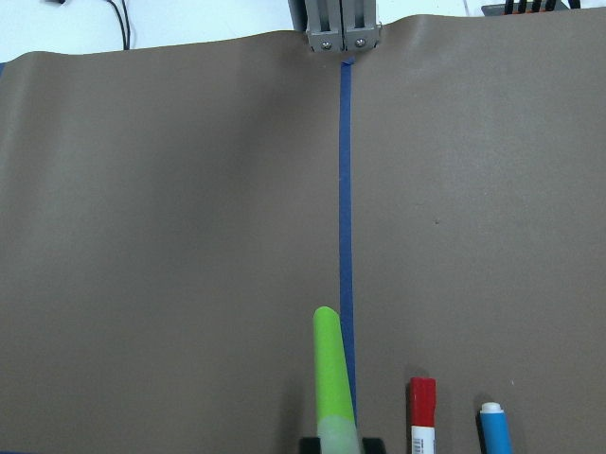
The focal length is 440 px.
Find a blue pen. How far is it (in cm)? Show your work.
Position in the image: (493, 418)
Opposite edges: (483, 430), (506, 426)
Size in the image = √((506 - 483)² + (430 - 426)²) = 23 px
Real size ≈ 1.5 cm
Distance from the camera = focal length · real size / size in the image = 440 · 1.5 / 23 = 28.7 cm
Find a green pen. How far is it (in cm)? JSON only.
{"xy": [337, 432], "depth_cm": 15.3}
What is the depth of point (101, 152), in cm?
43.1
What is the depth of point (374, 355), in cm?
32.1
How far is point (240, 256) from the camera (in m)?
0.367
